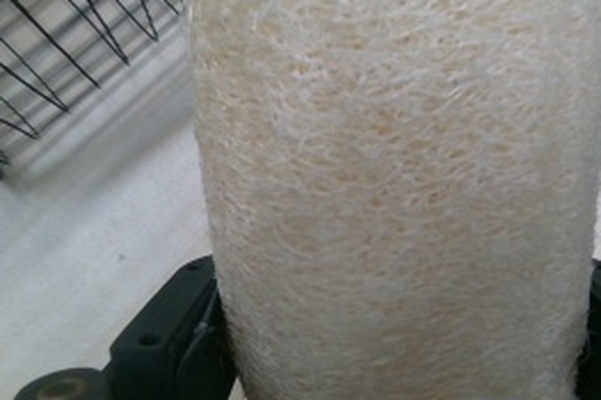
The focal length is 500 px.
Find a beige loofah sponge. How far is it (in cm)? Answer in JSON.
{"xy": [398, 232], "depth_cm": 5.6}
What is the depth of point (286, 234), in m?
0.058
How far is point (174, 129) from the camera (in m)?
0.183
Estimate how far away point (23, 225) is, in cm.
17.4
